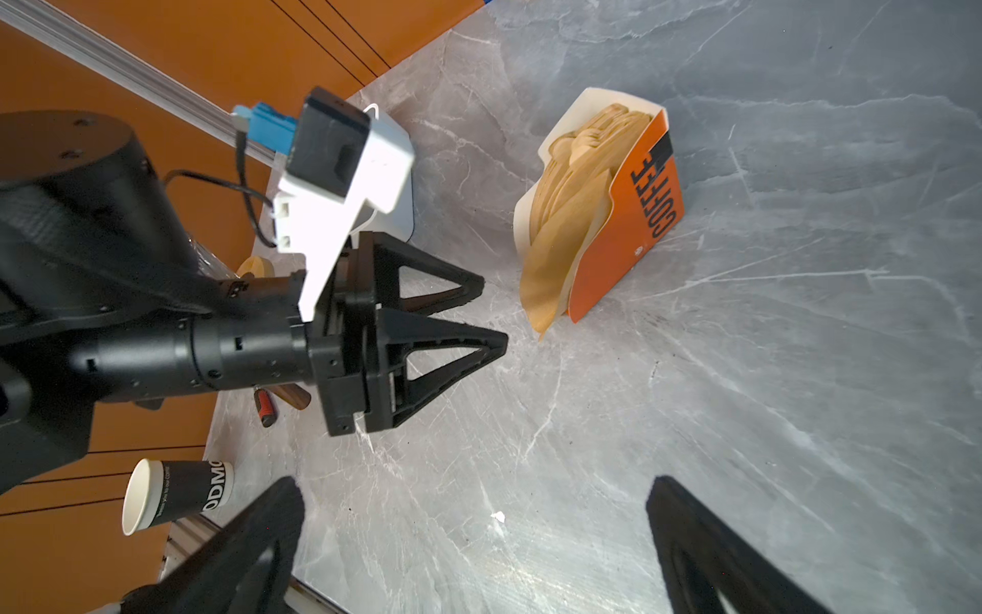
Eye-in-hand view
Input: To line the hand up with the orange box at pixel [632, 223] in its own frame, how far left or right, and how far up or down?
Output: Shift 0.106 meters to the right and 0.025 meters up.
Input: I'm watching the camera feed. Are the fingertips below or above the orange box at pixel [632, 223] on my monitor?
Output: The fingertips appear below the orange box at pixel [632, 223] in the picture.
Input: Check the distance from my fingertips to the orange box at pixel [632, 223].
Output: That's about 0.198 meters.
